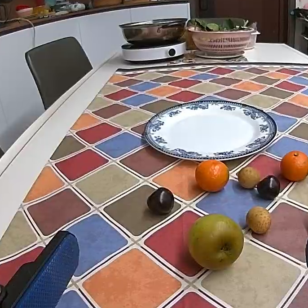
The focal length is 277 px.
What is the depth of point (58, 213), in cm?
30.5
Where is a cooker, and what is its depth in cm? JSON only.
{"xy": [154, 52], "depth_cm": 92.0}
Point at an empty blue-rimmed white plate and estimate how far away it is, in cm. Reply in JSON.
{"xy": [211, 130], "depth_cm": 46.5}
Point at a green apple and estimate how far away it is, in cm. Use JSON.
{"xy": [216, 242], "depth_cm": 21.6}
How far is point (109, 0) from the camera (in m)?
1.93
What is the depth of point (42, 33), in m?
1.35
